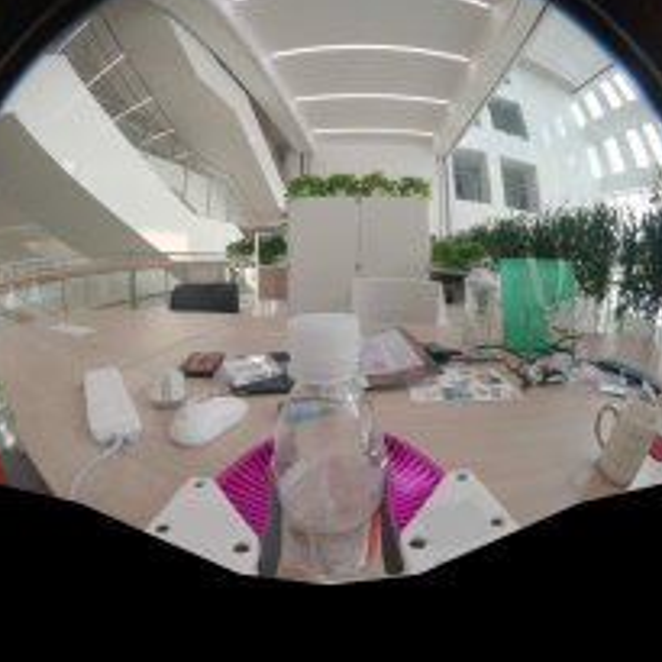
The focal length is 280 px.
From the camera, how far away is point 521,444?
0.853 ft

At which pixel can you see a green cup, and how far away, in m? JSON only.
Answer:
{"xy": [537, 298], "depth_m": 0.582}

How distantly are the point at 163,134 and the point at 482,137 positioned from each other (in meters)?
6.446

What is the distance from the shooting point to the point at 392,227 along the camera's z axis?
2787mm

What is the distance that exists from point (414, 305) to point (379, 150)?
20.954ft

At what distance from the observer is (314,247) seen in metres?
2.949

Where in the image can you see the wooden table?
(98, 469)

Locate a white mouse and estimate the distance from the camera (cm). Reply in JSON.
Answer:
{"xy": [208, 421], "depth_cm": 29.6}

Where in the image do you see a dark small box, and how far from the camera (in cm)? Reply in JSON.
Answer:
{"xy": [266, 389], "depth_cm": 41.5}

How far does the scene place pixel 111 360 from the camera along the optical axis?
511mm

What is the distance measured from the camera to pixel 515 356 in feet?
1.898

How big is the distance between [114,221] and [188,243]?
163.8 cm

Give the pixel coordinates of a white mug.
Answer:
(634,440)

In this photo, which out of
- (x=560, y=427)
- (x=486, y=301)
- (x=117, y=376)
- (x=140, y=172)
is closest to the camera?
(x=560, y=427)

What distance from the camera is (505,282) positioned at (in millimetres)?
644

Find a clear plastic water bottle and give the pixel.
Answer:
(331, 453)

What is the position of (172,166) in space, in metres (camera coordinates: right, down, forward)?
(-2.761, -2.859, 3.690)

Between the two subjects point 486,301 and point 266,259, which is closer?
point 486,301

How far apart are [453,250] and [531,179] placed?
13.522 feet

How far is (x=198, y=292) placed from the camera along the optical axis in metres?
1.588

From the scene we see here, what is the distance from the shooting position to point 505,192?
4.623m

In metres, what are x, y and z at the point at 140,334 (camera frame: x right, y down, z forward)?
(-0.607, 0.012, 0.750)

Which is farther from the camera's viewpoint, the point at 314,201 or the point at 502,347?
the point at 314,201
